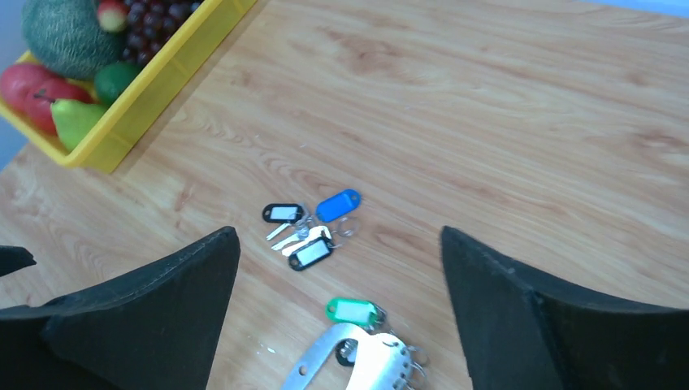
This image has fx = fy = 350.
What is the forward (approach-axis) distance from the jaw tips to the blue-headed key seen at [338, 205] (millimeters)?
139 mm
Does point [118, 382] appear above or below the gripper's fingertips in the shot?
below
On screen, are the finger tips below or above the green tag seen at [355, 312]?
above
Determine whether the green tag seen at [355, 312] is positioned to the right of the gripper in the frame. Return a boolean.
true
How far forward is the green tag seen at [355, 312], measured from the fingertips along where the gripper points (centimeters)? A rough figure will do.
4 cm
